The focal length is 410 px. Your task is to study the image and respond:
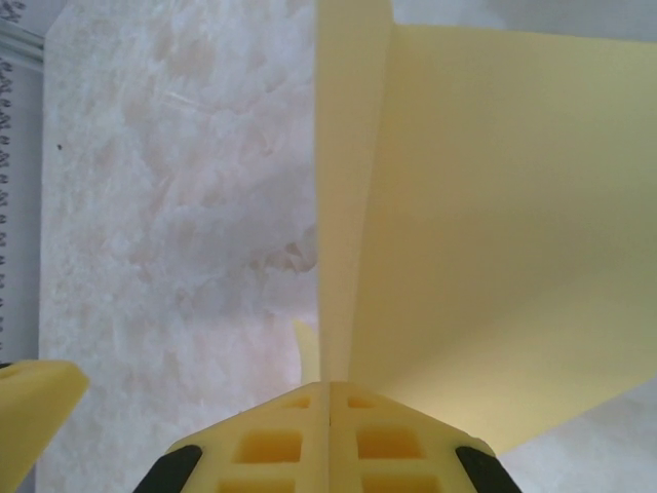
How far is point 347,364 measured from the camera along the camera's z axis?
0.690 ft

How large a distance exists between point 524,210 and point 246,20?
0.807 ft

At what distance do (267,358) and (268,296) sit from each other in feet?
0.132

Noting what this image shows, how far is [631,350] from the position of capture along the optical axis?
0.142 meters

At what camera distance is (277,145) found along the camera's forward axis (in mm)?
267

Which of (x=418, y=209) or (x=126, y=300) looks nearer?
(x=418, y=209)

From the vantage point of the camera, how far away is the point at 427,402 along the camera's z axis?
0.595ft

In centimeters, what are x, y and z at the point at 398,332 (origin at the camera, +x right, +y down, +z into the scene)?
(3.4, 3.9, 19.4)

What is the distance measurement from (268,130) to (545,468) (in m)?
0.239

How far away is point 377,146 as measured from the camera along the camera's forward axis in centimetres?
21.1

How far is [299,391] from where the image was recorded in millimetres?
85

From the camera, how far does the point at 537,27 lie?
0.171 m

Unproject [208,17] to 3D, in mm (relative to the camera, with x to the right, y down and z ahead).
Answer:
(-99, -191, 328)

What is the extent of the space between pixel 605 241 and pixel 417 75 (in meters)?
0.114

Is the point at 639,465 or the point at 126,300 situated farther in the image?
the point at 126,300

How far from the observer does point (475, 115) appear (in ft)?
0.591

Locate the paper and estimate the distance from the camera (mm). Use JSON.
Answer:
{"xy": [493, 205], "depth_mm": 173}
